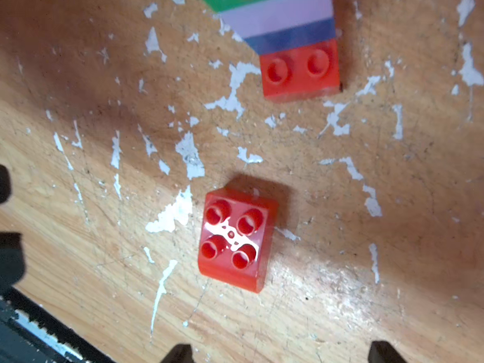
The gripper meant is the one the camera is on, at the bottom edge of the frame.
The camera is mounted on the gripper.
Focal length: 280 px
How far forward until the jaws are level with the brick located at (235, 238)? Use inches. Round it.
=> approximately 2 in
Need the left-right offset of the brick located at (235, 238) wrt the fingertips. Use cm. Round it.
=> left 2 cm
